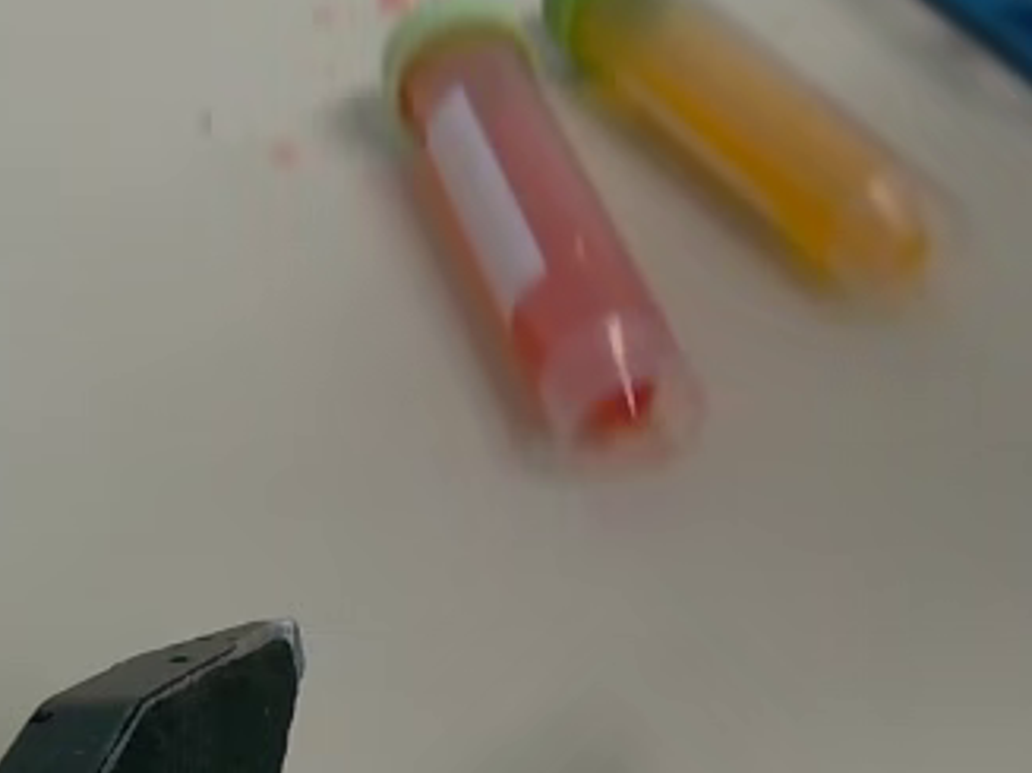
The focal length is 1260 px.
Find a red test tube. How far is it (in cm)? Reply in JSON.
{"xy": [598, 361], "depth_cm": 22.4}
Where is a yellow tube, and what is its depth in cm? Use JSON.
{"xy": [654, 45], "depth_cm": 28.0}
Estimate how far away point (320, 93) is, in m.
0.299
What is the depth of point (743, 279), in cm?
26.4
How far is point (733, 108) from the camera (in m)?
0.267
